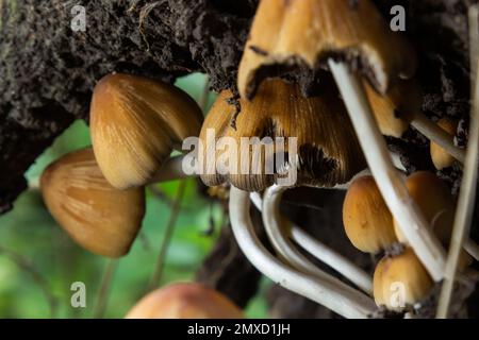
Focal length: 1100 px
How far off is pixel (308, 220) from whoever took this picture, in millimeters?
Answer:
Maybe 256 mm.
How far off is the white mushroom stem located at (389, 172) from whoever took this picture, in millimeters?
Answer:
Maybe 157 mm.
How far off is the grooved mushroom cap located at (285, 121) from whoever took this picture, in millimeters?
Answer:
Maybe 174 mm.
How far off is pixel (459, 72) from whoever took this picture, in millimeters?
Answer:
Maybe 165 mm.
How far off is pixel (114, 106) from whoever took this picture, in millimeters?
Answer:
Maybe 191 mm.
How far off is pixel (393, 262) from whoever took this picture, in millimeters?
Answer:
Maybe 162 mm.
